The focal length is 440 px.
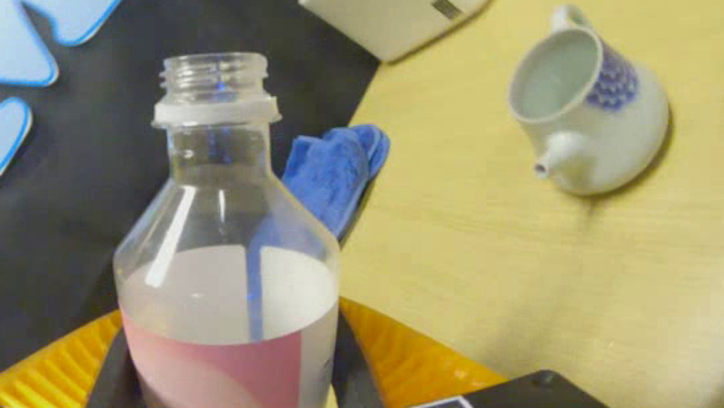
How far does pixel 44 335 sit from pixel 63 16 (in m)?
0.51

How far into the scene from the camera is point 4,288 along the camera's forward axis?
1.337 feet

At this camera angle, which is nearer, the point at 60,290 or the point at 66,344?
the point at 66,344

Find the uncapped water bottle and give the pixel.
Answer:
[227,273]

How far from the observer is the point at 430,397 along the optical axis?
0.312 feet

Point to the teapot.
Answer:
(588, 110)

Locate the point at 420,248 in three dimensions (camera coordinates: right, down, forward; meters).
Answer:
(0.049, 0.041, 0.347)

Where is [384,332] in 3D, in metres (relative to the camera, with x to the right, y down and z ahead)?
(0.009, 0.045, 0.128)

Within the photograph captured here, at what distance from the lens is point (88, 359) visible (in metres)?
0.10

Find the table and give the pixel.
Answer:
(675, 273)

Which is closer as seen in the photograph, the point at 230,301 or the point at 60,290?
the point at 230,301

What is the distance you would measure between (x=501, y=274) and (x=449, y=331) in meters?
0.05

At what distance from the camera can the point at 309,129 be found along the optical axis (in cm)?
59.5

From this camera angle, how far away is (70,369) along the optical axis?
8.7 centimetres

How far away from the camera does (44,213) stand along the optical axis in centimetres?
43.0

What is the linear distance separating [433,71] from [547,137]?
1.077 feet

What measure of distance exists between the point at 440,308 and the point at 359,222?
0.18 m

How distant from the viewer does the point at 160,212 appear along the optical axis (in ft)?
0.33

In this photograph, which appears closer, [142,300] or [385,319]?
[142,300]

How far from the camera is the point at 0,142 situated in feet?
1.27
